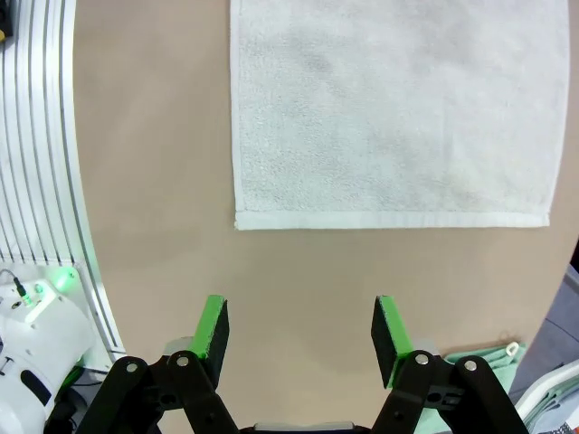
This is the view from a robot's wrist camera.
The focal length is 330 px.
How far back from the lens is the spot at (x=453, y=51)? Roughly 23.2 cm.
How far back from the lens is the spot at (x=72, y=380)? Roughly 49.0 cm.
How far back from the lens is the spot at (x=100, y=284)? Roughly 45.6 cm.
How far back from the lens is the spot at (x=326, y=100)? Roughly 24.6 cm.
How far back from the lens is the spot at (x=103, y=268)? Roughly 29.4 cm.
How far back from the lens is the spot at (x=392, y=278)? Roughly 32.0 cm.
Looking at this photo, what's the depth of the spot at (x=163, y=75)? Roughly 22.7 cm.
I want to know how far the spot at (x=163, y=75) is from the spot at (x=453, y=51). Roughly 24.4 cm.
